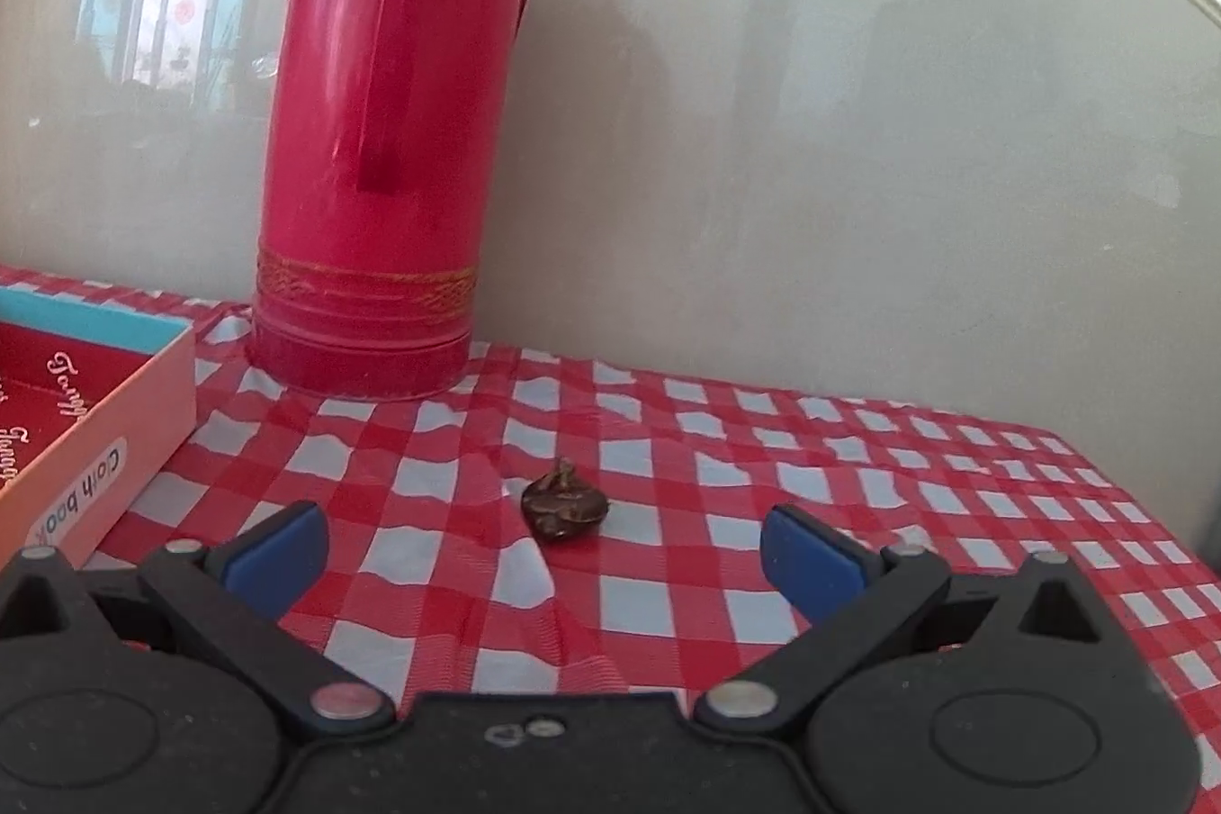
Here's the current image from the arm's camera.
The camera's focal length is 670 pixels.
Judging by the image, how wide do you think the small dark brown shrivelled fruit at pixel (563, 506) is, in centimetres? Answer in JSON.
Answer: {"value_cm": 3}
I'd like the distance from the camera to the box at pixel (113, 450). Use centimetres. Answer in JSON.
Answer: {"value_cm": 22}
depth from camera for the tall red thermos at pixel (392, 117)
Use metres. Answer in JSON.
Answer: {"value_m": 0.33}
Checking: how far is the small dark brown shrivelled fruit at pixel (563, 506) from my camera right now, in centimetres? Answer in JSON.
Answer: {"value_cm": 29}
